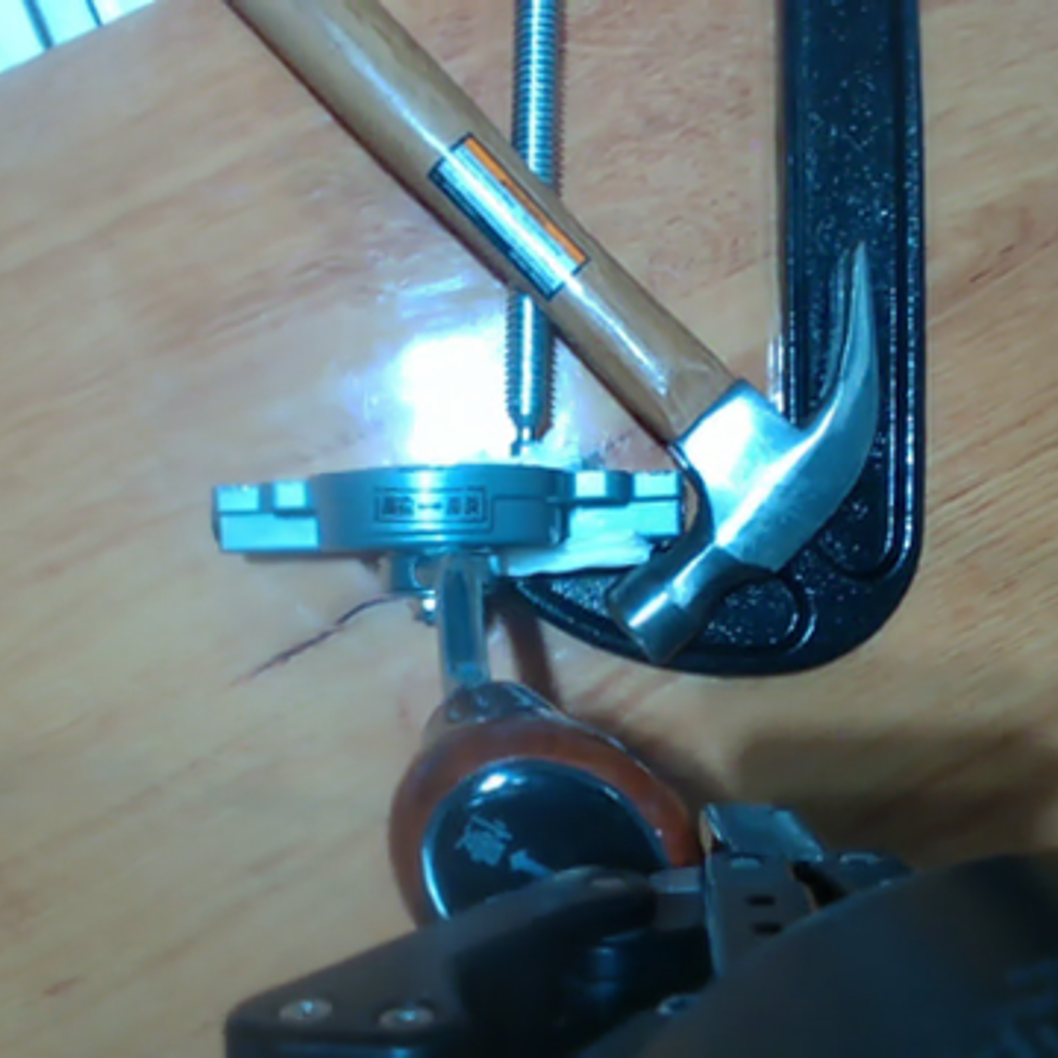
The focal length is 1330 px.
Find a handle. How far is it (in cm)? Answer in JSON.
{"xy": [368, 54], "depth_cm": 41.0}
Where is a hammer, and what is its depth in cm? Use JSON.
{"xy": [774, 471], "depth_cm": 40.2}
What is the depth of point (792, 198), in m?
0.43
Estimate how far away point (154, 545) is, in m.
0.45
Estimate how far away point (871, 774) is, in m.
0.44
